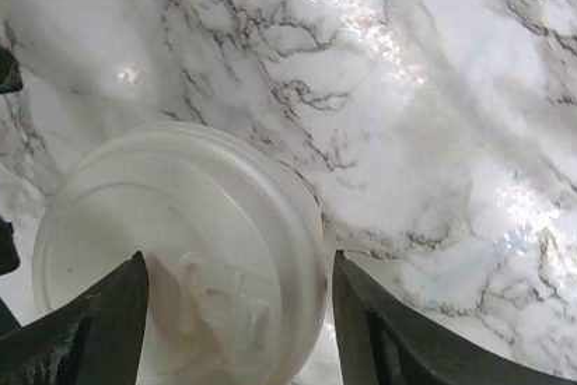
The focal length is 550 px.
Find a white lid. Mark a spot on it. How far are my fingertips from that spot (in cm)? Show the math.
Where the fingertips would meet: at (238, 271), depth ≈ 14.9 cm
White lid: at (221, 217), depth ≈ 13.6 cm
Forward = object depth − fingertip depth = 13.6 − 14.9 = -1.3 cm
Right of the fingertips ≈ -0.4 cm
Down from the fingertips ≈ -1.5 cm
Straight-line distance = √(forward² + right² + down²) = √((-1.3)² + (-0.4)² + (-1.5)²) = 2.0 cm
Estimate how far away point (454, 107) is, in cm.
24.2
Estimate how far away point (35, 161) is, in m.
0.294
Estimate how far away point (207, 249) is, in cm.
13.8
